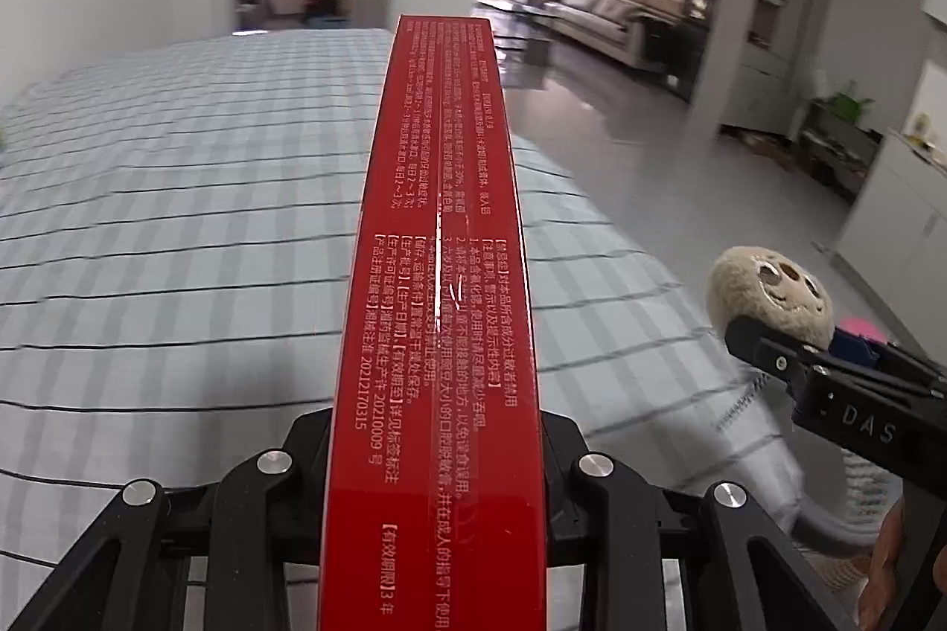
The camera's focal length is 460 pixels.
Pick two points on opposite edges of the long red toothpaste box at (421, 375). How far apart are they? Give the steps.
Physical size ~ 3.5 cm
Edge pixels: (338, 373), (535, 379)
Size in pixels = sqrt((535 - 338)**2 + (379 - 373)**2) = 197 px
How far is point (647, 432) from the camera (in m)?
0.220
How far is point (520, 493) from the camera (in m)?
0.065
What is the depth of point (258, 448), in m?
0.195
